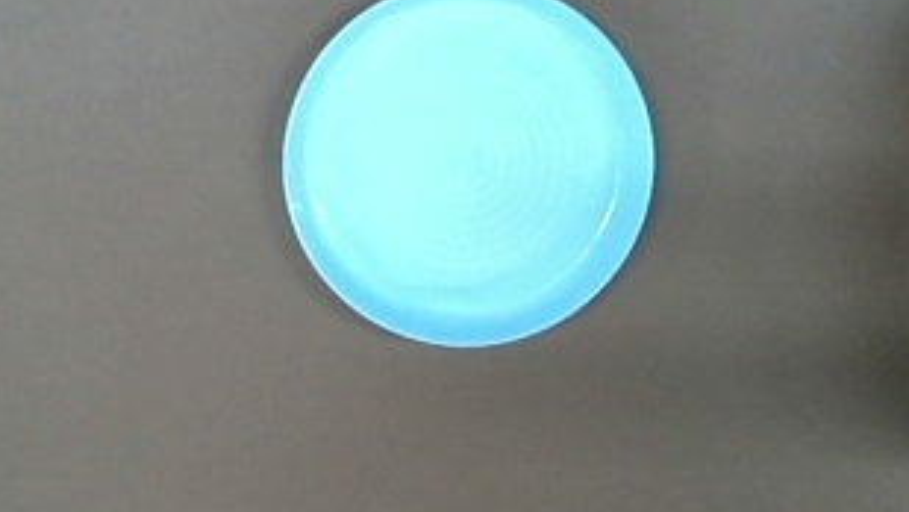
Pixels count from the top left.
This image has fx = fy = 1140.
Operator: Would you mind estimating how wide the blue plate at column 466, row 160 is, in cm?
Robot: About 18.5 centimetres across.
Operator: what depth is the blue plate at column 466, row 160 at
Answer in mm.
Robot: Estimated at 588 millimetres.
